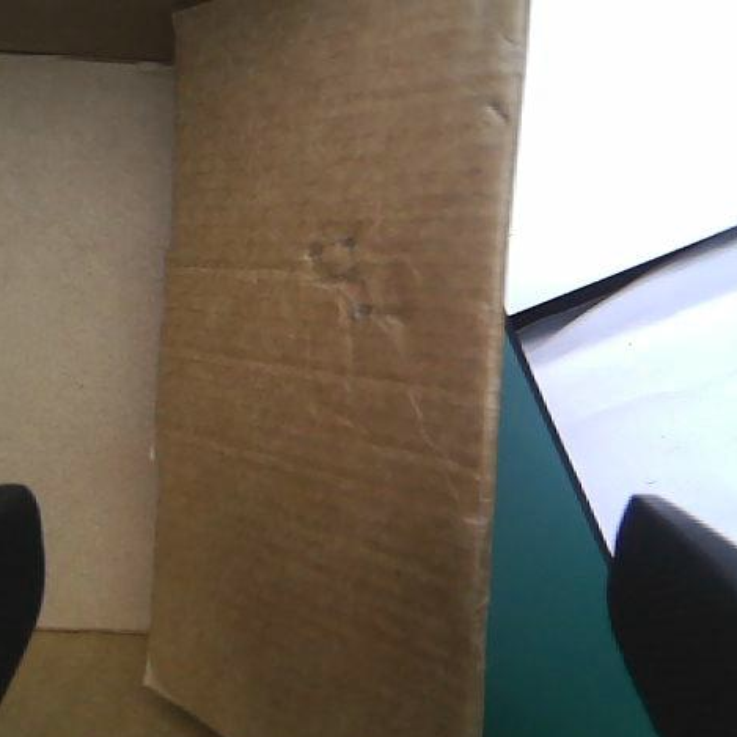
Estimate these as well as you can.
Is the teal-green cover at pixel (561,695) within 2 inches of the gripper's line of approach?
no

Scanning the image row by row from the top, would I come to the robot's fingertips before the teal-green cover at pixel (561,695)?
yes

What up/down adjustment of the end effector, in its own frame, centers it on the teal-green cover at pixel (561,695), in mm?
119 millimetres down

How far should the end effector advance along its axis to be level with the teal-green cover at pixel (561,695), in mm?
88 millimetres

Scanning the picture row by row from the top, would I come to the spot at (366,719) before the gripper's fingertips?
no

